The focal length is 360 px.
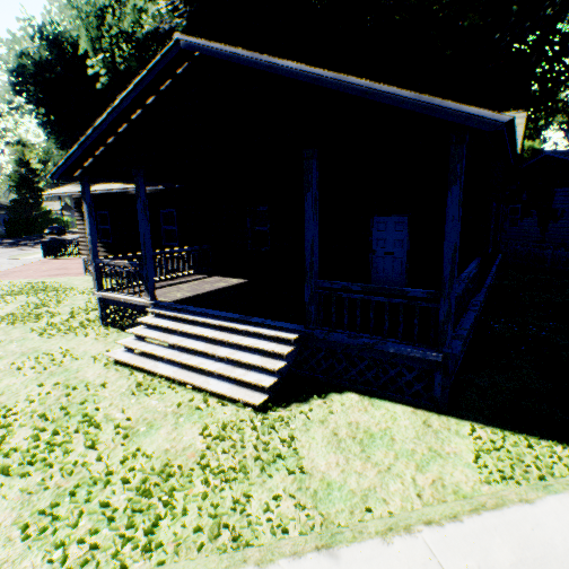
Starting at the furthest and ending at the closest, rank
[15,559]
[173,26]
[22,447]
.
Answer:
[173,26]
[22,447]
[15,559]

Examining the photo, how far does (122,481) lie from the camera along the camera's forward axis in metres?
4.68

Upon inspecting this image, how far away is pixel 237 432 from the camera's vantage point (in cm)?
567

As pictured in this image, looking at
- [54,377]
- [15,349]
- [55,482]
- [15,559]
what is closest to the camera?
[15,559]

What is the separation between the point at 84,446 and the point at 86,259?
58.0 feet

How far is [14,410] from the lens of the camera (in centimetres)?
657

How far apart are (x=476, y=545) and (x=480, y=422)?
100 inches

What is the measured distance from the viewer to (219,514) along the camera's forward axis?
13.7 feet

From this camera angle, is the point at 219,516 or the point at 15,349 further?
the point at 15,349

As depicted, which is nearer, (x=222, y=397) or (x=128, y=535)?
(x=128, y=535)

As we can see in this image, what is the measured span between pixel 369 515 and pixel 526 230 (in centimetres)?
2572

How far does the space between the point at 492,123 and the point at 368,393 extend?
4.80 meters

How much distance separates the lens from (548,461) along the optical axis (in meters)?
4.82

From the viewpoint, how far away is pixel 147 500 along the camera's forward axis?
14.5 feet

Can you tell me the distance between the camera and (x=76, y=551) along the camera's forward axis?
3780mm

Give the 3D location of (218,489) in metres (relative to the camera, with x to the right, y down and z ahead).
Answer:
(-0.82, 2.56, 4.54)

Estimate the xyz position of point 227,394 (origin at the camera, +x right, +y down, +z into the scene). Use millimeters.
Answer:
(-1019, 1990, 6551)

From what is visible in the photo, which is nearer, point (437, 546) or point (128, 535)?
point (437, 546)

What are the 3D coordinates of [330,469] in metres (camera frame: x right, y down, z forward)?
(0.62, 2.48, 4.82)

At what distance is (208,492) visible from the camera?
14.7ft

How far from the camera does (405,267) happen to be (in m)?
10.9

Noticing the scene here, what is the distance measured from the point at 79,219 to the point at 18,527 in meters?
19.2

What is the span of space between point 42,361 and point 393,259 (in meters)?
9.77
